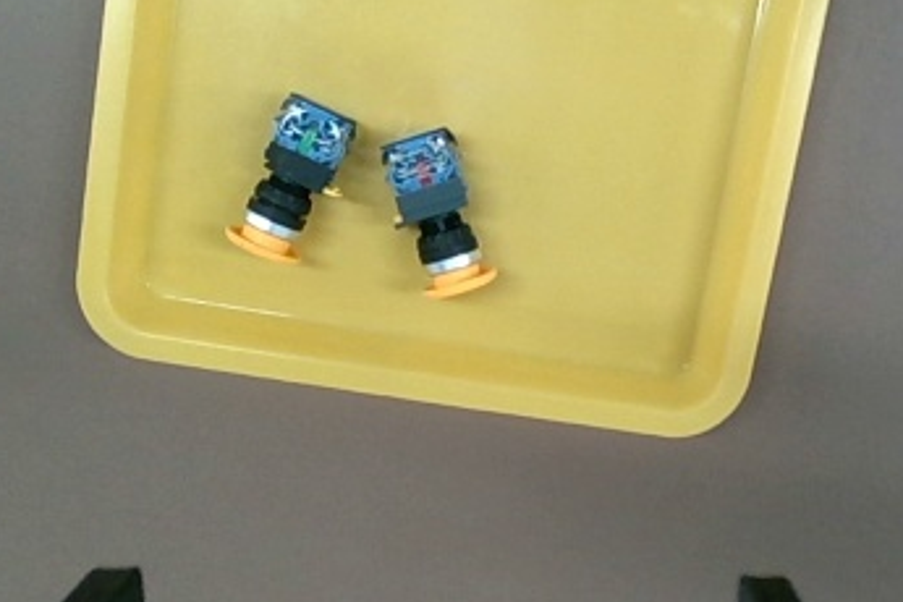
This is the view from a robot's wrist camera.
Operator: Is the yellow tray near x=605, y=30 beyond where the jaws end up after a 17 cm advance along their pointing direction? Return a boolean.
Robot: True
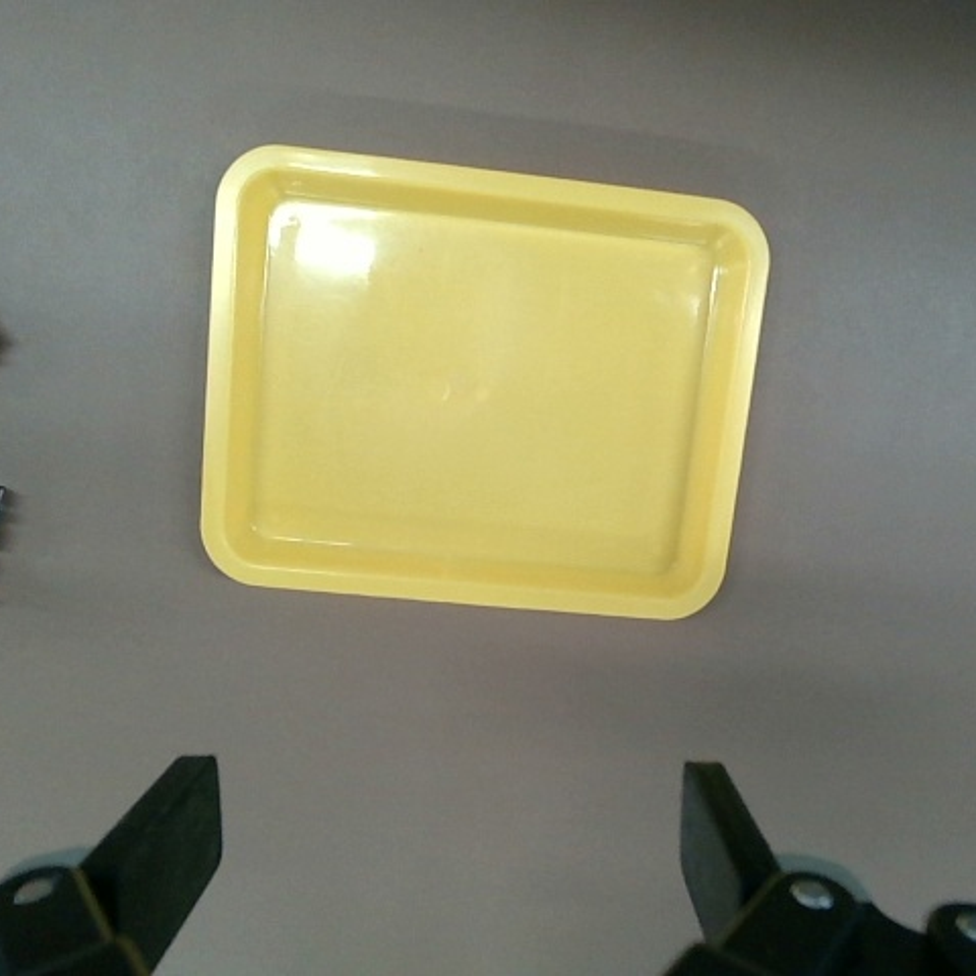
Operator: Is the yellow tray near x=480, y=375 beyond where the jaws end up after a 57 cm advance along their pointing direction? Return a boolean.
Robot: False
